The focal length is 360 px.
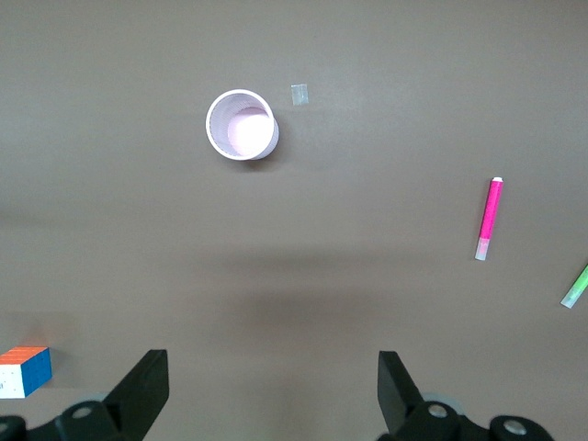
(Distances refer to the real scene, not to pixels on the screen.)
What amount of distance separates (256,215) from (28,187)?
0.385 m

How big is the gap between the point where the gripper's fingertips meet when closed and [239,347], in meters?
0.481

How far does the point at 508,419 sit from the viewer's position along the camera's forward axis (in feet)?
0.327

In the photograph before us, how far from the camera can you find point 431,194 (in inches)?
21.81

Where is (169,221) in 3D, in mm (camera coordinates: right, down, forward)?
(-209, -4, 583)

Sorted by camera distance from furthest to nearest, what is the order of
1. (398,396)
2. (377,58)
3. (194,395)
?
(194,395), (377,58), (398,396)

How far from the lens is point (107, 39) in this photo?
54.1cm

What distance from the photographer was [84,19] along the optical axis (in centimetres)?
53.8

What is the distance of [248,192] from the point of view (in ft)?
1.866

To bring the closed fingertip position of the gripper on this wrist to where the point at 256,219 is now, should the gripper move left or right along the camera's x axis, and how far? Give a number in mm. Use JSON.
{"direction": "left", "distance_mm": 54}

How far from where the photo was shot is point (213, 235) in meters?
0.583

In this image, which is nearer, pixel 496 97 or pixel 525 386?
pixel 496 97

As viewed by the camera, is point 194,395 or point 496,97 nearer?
point 496,97

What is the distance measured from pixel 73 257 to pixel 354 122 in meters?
0.518

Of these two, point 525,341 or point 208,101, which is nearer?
point 208,101

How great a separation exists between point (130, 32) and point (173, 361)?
54.2 cm

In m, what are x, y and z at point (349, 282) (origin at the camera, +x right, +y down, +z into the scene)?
(0.086, 0.095, 0.584)

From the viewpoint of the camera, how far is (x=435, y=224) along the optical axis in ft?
1.842

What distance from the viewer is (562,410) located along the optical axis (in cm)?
60.0

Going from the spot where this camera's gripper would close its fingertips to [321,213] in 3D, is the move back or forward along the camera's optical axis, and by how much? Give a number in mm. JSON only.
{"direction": "forward", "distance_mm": 404}

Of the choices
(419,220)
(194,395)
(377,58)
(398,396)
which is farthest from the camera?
(194,395)

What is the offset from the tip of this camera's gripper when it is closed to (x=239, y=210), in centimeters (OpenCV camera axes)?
(-8.2, -8.4, 41.0)

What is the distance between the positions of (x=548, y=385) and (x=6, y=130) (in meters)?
0.988

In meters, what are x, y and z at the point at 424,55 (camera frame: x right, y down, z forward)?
(0.188, -0.249, 0.522)

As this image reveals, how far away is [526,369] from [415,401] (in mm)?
620

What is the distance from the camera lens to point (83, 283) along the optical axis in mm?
608

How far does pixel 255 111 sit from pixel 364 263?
294 mm
